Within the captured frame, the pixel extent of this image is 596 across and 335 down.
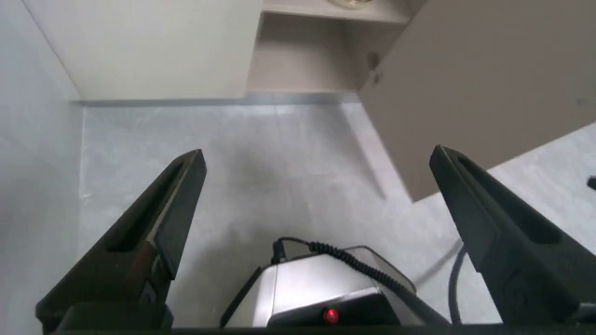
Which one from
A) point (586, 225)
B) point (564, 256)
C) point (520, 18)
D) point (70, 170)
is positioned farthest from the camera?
point (586, 225)

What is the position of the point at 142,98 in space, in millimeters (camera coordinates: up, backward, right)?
(186, -763, -395)

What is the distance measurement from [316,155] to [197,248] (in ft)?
1.489

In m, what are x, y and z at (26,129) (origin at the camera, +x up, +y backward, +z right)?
(0.073, -0.524, -0.476)

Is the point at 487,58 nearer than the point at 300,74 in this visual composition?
Yes

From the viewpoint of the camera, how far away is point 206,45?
2.121 feet

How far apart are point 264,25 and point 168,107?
0.382 metres

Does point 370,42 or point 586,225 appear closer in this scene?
point 370,42

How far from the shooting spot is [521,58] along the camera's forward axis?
0.533 meters

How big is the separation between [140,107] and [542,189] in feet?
5.053

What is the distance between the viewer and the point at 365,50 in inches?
35.38

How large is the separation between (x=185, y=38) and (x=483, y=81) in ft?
2.000

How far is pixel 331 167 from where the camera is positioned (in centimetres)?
98.5

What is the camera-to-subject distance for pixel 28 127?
20.79 inches

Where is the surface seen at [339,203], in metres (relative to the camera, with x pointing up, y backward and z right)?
(-0.099, -0.943, 0.129)

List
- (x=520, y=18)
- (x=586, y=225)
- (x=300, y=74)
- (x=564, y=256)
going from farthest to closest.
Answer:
(x=586, y=225) → (x=300, y=74) → (x=520, y=18) → (x=564, y=256)

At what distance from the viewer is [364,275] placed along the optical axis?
604 millimetres

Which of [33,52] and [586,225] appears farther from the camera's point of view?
[586,225]

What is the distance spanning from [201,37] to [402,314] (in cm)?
68.9

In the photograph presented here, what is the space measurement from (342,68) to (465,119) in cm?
44.0

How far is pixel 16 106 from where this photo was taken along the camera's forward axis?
49.5 centimetres

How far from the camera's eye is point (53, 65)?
1.970ft

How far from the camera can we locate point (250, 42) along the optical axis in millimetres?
667
